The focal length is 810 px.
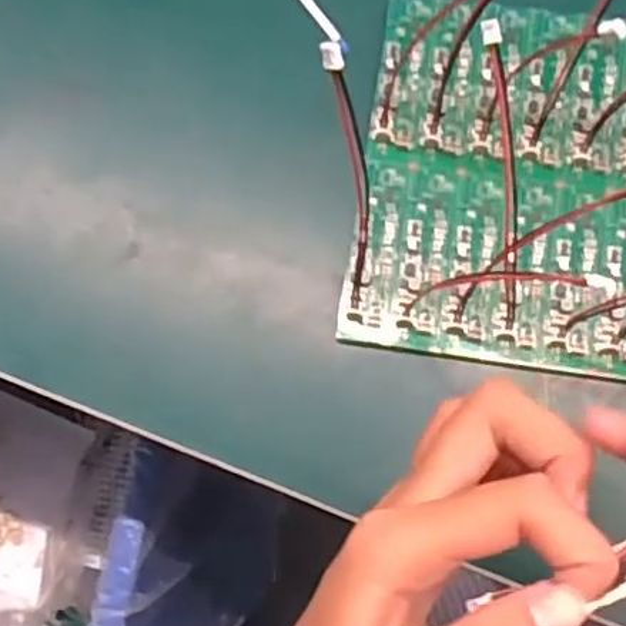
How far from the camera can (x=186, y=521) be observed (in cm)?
53.9

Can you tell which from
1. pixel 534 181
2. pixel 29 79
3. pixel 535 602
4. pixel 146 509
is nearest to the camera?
pixel 535 602

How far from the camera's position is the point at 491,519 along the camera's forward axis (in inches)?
7.62

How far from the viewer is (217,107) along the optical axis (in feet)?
1.344

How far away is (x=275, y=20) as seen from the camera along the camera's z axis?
0.412 m

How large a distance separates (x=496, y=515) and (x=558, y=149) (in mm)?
227

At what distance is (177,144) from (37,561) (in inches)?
15.30

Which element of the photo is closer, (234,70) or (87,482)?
(234,70)

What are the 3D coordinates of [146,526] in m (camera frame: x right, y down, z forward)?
(-0.105, 0.135, 0.506)

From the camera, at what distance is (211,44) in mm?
412

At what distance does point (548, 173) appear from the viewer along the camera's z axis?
0.371 m

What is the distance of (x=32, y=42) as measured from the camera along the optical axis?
411 mm

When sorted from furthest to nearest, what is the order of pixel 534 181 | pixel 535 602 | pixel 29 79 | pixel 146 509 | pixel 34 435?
pixel 34 435 → pixel 146 509 → pixel 29 79 → pixel 534 181 → pixel 535 602

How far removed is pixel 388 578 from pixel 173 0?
0.319m

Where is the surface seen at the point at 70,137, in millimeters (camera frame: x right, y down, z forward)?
(-113, -81, 399)

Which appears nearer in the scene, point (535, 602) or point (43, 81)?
point (535, 602)

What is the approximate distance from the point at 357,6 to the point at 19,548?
47.9 centimetres

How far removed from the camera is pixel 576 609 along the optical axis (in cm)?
18.3

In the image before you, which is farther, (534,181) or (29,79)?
(29,79)

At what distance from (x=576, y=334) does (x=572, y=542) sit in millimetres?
176

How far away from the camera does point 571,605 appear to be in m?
0.184

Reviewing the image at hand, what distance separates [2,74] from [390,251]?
20.6cm

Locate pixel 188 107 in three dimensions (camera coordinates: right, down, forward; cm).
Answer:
(-5.9, -9.7, 40.8)
